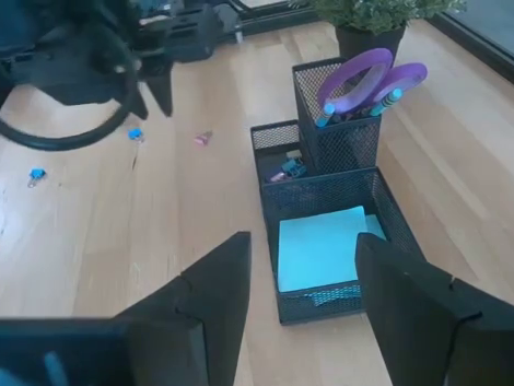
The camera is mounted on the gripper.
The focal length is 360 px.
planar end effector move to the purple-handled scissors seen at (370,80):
Right 5.1 cm, up 4.6 cm.
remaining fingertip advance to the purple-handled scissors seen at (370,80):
13.7 cm.
